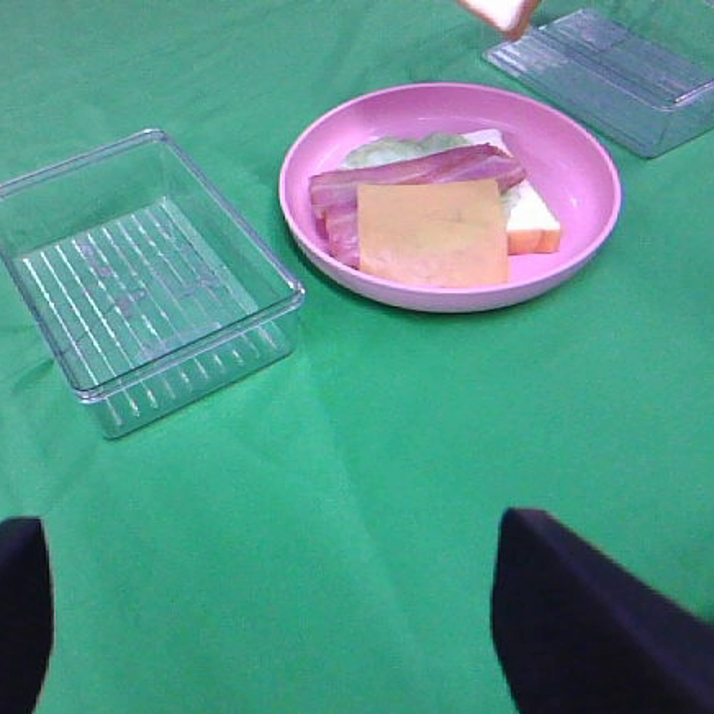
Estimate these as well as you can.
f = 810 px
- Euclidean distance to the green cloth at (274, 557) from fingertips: 27.4 cm
